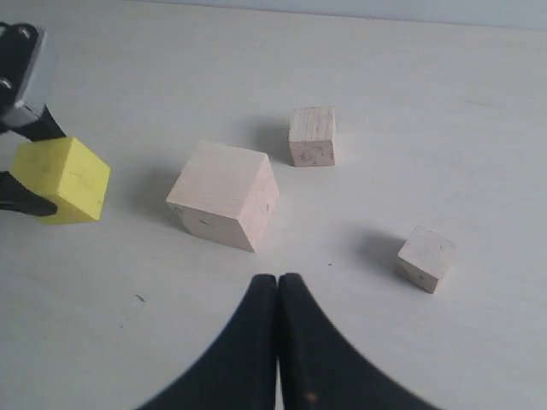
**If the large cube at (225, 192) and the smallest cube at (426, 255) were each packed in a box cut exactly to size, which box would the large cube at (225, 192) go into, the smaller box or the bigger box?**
The bigger box.

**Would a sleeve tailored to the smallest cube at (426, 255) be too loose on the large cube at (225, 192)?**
No.

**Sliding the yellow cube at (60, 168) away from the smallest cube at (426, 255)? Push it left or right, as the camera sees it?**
Left.

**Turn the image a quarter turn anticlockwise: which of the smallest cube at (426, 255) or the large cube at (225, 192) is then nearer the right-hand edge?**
The smallest cube.

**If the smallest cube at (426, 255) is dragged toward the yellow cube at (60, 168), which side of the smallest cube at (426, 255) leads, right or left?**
Left.

